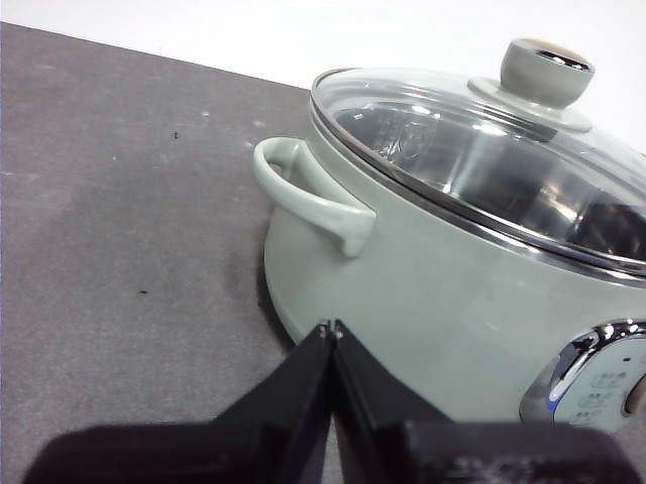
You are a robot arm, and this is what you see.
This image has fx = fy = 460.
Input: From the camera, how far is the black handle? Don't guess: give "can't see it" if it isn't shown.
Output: can't see it
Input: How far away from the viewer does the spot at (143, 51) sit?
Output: It's roughly 0.679 m from the lens.
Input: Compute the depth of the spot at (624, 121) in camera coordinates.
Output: Somewhere near 0.879 m.
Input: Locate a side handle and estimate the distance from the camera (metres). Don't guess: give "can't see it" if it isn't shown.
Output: (308, 193), 0.207 m
